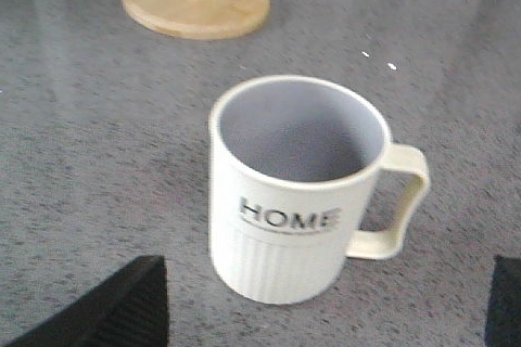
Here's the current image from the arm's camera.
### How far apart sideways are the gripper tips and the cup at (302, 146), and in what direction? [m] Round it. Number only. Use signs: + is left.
0.02

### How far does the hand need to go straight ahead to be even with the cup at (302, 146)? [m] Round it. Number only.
0.19

